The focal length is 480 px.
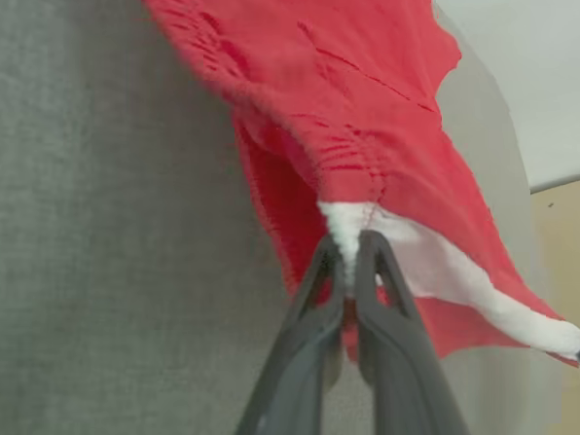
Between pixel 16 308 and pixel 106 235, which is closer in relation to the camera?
pixel 16 308

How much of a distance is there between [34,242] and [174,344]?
57mm

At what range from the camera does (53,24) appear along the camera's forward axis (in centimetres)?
16.4

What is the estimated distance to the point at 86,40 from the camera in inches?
6.75

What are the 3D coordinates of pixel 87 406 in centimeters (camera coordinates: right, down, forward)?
(-6.0, 5.6, 14.4)

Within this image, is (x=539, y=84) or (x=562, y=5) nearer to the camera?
(x=562, y=5)

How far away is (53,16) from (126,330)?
0.351ft

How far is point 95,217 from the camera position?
15.8 cm

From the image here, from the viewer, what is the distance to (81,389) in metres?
0.143

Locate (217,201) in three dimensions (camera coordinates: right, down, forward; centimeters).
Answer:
(-3.0, -0.6, 20.0)

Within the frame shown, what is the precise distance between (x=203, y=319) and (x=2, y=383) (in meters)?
0.069

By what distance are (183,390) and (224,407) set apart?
0.80 inches

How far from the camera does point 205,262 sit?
188 millimetres

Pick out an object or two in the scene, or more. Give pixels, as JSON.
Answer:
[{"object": "garment", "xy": [305, 47]}]

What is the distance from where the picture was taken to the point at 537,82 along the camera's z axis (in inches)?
34.94

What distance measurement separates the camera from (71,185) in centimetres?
15.5

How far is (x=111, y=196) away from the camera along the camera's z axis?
6.47 inches

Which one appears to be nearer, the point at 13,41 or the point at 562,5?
the point at 13,41
